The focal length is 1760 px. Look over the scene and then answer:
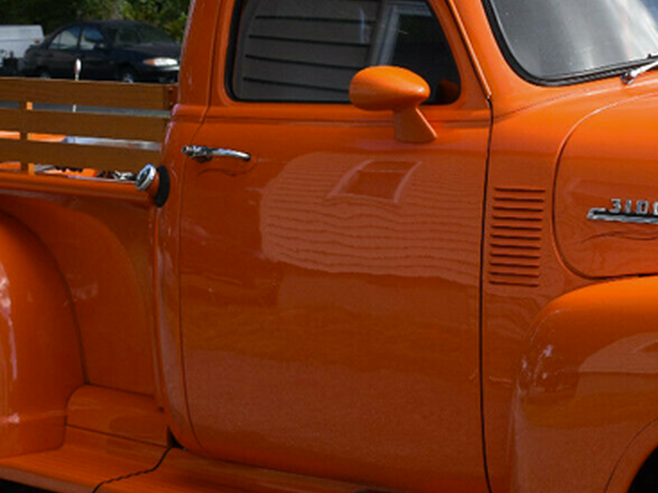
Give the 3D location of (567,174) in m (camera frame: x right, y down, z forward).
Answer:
(0.57, -0.17, 4.17)

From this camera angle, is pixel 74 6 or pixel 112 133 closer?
pixel 112 133

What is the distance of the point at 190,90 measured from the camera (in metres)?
5.16

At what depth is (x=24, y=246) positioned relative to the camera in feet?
18.8

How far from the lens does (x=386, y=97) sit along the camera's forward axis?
4344 mm

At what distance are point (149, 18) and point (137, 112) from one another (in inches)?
1239

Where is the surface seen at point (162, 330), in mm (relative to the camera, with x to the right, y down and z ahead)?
(-477, 244, 5178)

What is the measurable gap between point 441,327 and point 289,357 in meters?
0.57

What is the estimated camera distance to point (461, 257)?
433cm

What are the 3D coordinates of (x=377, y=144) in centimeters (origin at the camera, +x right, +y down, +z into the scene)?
(13, -26, 457)

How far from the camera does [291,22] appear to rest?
498 cm

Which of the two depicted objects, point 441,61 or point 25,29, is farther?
point 25,29

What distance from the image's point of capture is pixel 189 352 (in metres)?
5.09

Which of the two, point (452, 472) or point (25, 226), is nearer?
point (452, 472)

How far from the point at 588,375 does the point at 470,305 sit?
511 mm

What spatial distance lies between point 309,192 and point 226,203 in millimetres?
325

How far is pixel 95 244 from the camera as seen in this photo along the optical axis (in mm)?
5576

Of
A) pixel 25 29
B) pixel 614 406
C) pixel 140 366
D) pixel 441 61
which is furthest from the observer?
pixel 25 29

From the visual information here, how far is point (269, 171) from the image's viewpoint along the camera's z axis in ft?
15.9

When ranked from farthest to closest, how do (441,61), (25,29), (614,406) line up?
(25,29) → (441,61) → (614,406)

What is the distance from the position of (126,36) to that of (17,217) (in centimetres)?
2586

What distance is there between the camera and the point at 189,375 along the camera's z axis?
201 inches

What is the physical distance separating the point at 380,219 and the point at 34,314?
60.1 inches
